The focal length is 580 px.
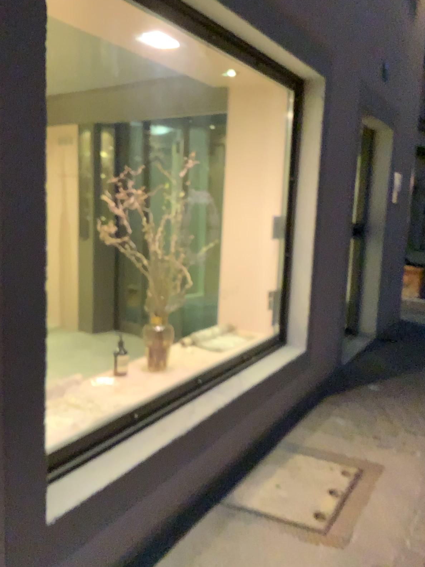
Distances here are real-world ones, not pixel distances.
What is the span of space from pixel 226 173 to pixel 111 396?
190cm

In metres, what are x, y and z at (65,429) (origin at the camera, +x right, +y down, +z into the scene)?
(-0.53, 0.52, 2.08)

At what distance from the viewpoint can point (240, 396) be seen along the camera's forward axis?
2.95m

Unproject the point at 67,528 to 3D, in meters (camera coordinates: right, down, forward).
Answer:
(-0.44, 0.75, 1.78)

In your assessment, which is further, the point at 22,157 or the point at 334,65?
the point at 334,65

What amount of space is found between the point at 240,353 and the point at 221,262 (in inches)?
33.6

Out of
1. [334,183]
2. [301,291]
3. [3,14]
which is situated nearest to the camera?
[3,14]

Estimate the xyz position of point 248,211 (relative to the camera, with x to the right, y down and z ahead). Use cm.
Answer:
(23, -48, 380)

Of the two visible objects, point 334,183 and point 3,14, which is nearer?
point 3,14

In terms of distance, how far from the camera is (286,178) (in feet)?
12.0

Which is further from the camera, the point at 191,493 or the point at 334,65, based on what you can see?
the point at 334,65

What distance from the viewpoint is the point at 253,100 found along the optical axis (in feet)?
12.1

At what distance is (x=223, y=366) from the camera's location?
3038 millimetres

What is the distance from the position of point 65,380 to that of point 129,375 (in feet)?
0.99

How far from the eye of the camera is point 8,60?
1393mm

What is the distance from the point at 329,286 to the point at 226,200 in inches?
38.4

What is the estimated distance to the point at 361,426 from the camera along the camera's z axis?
342cm

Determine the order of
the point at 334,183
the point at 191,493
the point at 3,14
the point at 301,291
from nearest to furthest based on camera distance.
the point at 3,14, the point at 191,493, the point at 301,291, the point at 334,183

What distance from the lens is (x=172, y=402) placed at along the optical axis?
8.45 ft

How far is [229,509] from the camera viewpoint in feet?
8.03

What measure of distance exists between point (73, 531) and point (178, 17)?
1954 millimetres

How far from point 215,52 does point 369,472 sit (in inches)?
86.5

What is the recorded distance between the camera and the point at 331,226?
13.1 feet
